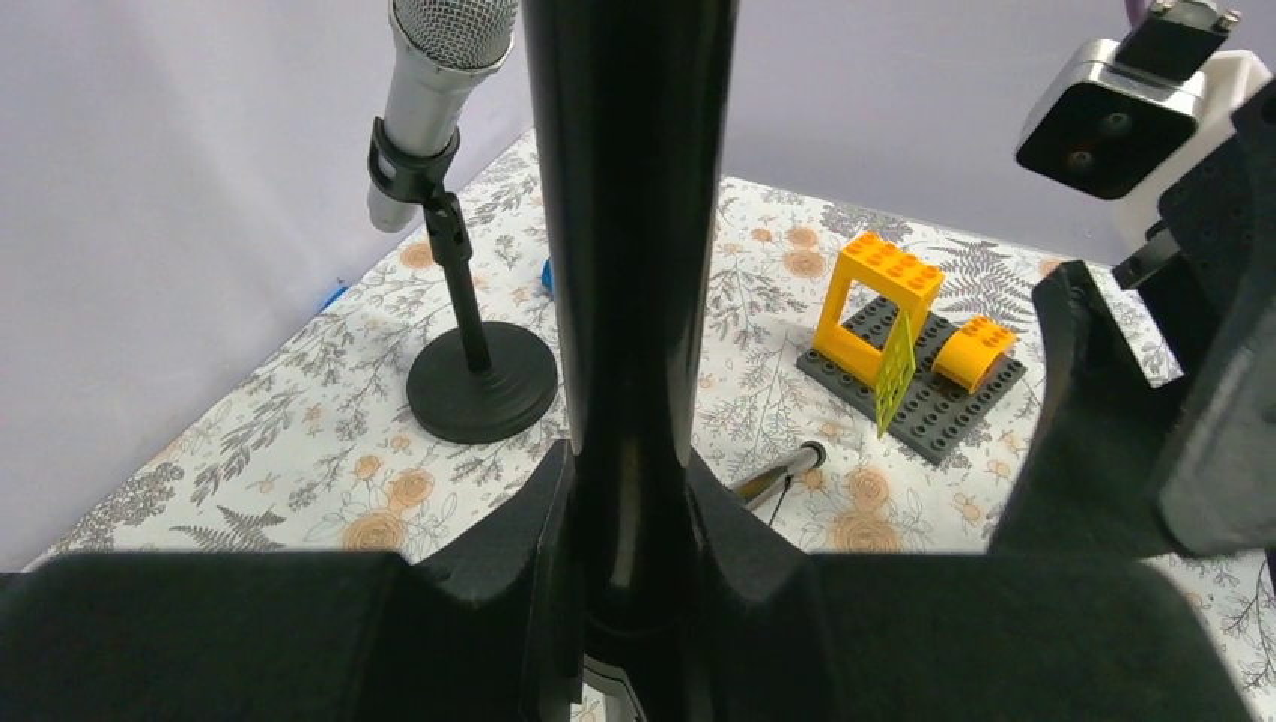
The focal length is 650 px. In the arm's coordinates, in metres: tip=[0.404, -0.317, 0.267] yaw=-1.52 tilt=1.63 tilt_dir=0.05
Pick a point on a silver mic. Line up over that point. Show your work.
Silver mic: pixel (453, 33)
Going straight down, the gripper lands: below the picture
Offset right in the picture ≈ -0.070 m
Offset up in the picture ≈ 0.172 m
Picture right, in the arm's axes = (cos(yaw), sin(yaw)) = (cos(-1.52), sin(-1.52)) = (0.051, -0.999)
Picture up, in the arm's axes = (-sin(yaw), cos(yaw)) = (0.999, 0.051)
Move = offset right · picture right + offset up · picture up = -0.070 · (0.051, -0.999) + 0.172 · (0.999, 0.051) = (0.168, 0.079) m
Target = tip + move = (0.404, -0.317) + (0.168, 0.079) = (0.572, -0.238) m
Distance to move = √(0.168² + 0.079²) = 0.186 m
Lined up to begin with (within 0.02 m)? 0.186 ≥ 0.02, so no
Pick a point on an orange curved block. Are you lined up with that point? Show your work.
Orange curved block: pixel (968, 357)
Going straight down, the gripper lands: below the picture
Offset right in the picture ≈ 0.234 m
Offset up in the picture ≈ 0.232 m
Picture right, in the arm's axes = (cos(yaw), sin(yaw)) = (cos(-1.52), sin(-1.52)) = (0.051, -0.999)
Picture up, in the arm's axes = (-sin(yaw), cos(yaw)) = (0.999, 0.051)
Move = offset right · picture right + offset up · picture up = 0.234 · (0.051, -0.999) + 0.232 · (0.999, 0.051) = (0.244, -0.222) m
Target = tip + move = (0.404, -0.317) + (0.244, -0.222) = (0.648, -0.539) m
Distance to move = √(0.244² + (-0.222)²) = 0.330 m
Lined up (within 0.02 m)? 0.330 ≥ 0.02, so no
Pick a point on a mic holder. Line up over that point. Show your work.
Mic holder: pixel (485, 372)
Going straight down, the gripper lands: below the picture
Offset right in the picture ≈ -0.115 m
Offset up in the picture ≈ 0.238 m
Picture right, in the arm's axes = (cos(yaw), sin(yaw)) = (cos(-1.52), sin(-1.52)) = (0.051, -0.999)
Picture up, in the arm's axes = (-sin(yaw), cos(yaw)) = (0.999, 0.051)
Move = offset right · picture right + offset up · picture up = -0.115 · (0.051, -0.999) + 0.238 · (0.999, 0.051) = (0.232, 0.127) m
Target = tip + move = (0.404, -0.317) + (0.232, 0.127) = (0.636, -0.190) m
Distance to move = √(0.232² + 0.127²) = 0.264 m
Lined up to begin with (within 0.02 m)? 0.264 ≥ 0.02, so no
